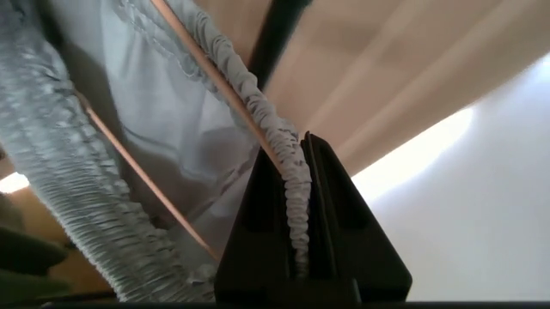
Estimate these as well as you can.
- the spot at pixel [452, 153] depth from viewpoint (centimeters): 82.1
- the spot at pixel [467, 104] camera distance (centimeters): 77.7
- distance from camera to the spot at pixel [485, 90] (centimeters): 74.0
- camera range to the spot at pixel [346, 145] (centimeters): 113.1
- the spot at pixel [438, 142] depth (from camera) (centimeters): 85.7
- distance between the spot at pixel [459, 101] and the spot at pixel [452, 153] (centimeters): 15.2
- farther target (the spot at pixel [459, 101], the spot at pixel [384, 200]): spot at pixel [384, 200]
